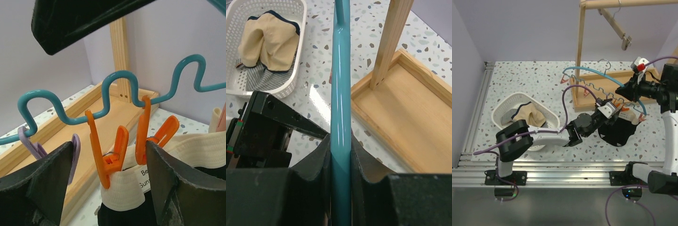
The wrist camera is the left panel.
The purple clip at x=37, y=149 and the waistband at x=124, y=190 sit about 7.8 cm from each other.
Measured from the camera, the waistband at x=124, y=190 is 15.4 cm away.
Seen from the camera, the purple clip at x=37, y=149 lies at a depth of 13.4 cm.
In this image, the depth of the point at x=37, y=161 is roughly 10.5 cm.
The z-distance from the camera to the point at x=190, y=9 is 40.4 cm.
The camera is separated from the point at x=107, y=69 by 71.1 cm.
